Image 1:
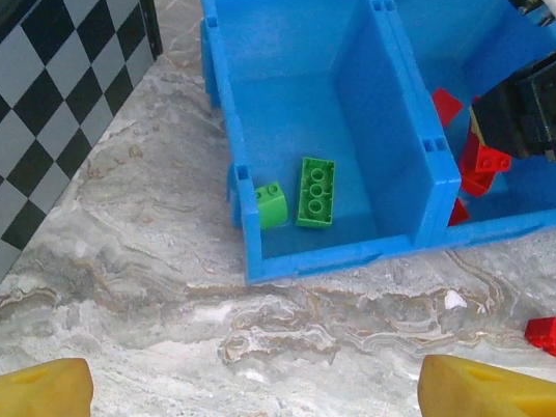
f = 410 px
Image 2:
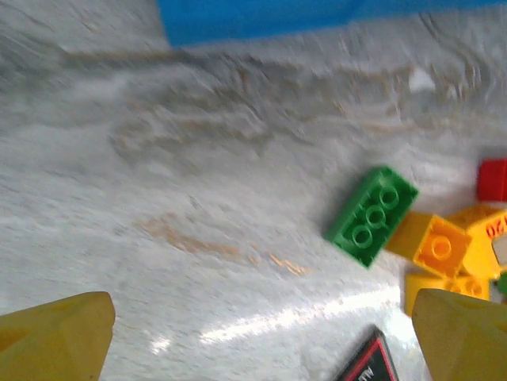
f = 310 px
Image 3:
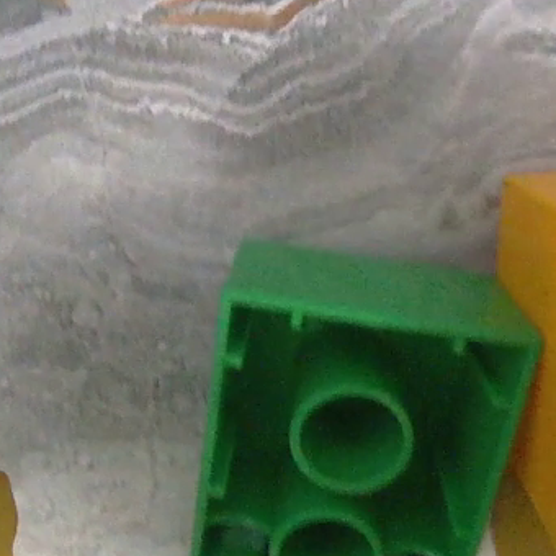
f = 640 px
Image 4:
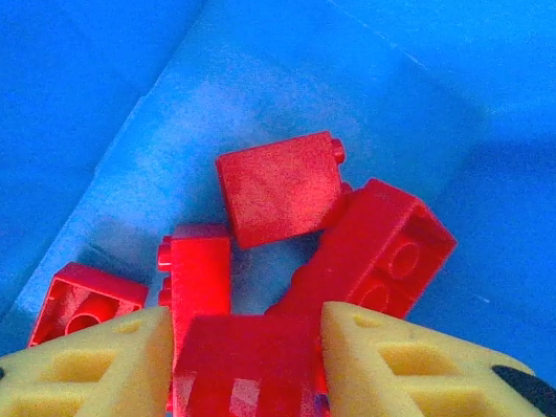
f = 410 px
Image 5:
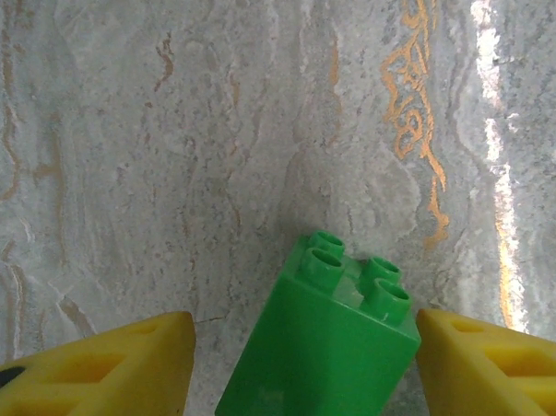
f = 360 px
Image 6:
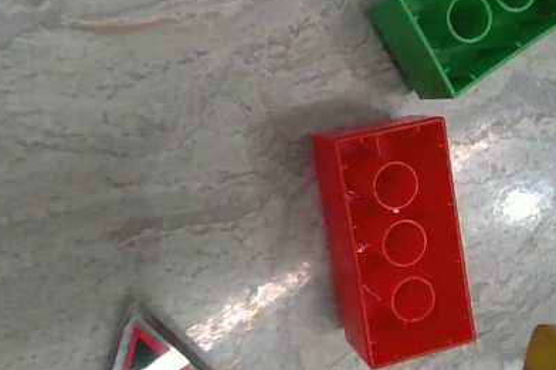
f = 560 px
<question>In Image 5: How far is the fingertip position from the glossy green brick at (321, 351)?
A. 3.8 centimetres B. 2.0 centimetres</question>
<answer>B. 2.0 centimetres</answer>
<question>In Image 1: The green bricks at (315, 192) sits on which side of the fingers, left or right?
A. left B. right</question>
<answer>B. right</answer>
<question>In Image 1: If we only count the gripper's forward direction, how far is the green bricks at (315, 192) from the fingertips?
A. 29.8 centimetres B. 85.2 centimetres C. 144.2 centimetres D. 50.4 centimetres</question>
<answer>A. 29.8 centimetres</answer>
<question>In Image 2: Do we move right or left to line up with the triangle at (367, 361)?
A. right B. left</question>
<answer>A. right</answer>
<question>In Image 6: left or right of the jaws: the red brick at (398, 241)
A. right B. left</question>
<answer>A. right</answer>
